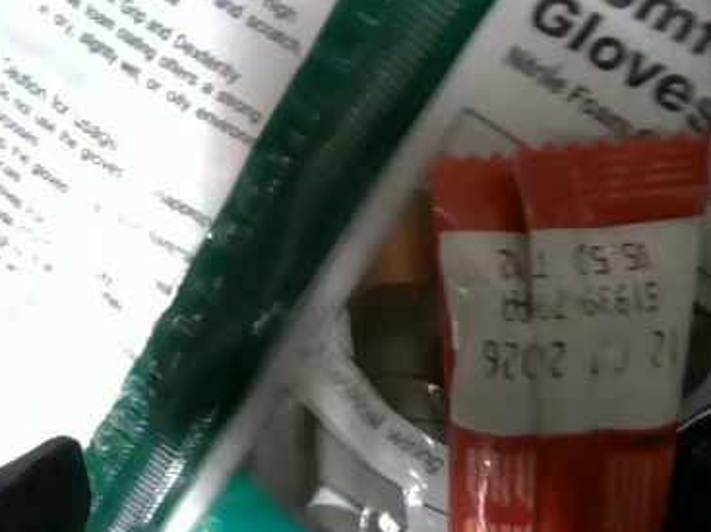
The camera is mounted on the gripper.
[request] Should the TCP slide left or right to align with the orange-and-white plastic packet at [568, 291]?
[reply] right
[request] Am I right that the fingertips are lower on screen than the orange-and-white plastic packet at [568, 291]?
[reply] yes
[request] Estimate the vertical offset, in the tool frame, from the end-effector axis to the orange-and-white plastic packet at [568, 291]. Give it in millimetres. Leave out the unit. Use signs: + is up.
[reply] +33
